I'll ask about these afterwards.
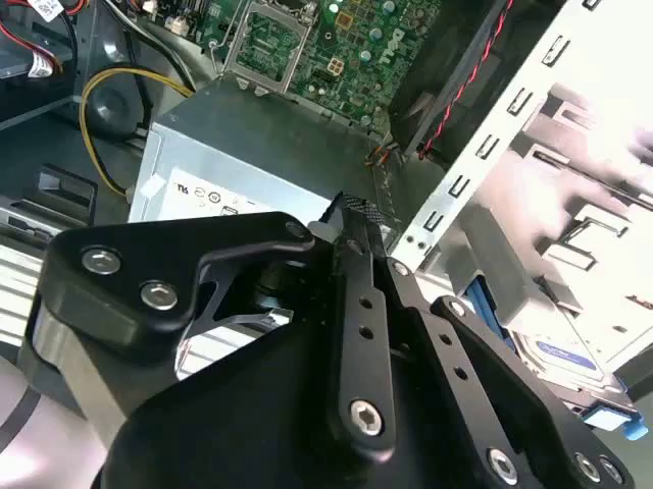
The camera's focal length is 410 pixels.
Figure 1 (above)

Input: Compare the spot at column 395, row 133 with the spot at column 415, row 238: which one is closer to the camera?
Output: the spot at column 415, row 238
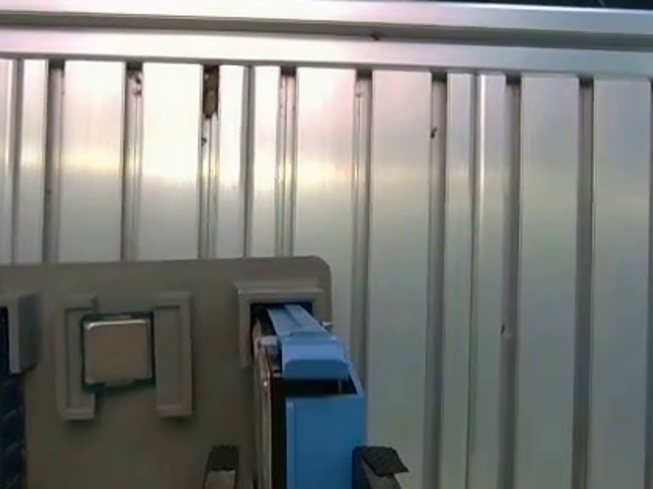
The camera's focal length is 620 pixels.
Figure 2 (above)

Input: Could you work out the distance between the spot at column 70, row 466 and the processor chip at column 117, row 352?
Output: 0.064 m
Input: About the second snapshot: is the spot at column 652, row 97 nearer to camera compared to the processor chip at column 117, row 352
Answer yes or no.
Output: no
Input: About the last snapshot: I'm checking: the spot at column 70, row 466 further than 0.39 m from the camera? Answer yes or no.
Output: no
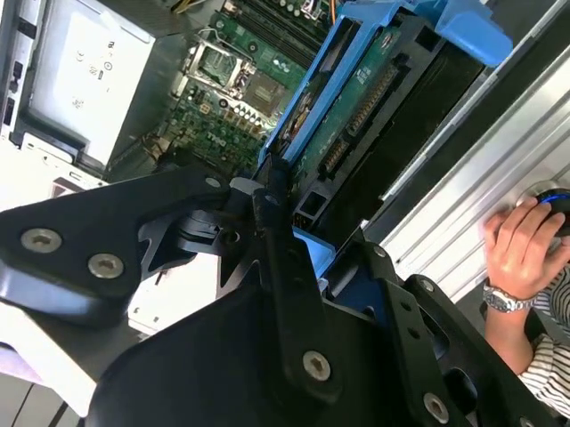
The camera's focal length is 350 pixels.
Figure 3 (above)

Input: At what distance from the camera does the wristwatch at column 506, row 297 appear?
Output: 0.539 m
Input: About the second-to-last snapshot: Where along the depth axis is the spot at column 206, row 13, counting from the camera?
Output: 0.314 m
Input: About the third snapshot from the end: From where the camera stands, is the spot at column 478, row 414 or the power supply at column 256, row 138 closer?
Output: the spot at column 478, row 414
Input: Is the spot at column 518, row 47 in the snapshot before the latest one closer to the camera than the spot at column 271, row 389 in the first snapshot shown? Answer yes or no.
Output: no
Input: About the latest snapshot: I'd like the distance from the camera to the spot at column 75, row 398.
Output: 0.063 m
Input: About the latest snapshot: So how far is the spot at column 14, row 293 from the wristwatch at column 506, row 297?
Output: 0.628 m
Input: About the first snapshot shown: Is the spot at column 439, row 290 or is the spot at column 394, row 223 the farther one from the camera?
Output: the spot at column 439, row 290
